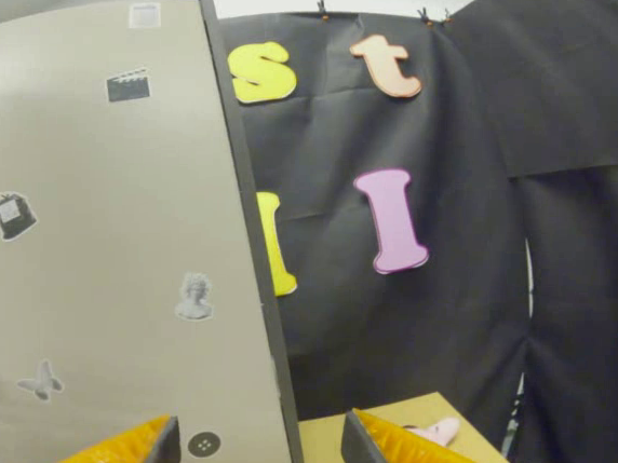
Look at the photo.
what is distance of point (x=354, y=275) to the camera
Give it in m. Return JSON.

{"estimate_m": 0.885}

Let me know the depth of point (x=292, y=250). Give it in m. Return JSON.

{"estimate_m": 0.877}

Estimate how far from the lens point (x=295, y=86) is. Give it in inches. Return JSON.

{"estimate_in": 40.7}

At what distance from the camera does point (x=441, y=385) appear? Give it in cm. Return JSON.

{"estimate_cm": 87.7}

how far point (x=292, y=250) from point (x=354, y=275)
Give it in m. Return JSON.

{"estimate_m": 0.177}

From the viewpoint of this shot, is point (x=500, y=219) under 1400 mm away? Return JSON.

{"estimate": true}

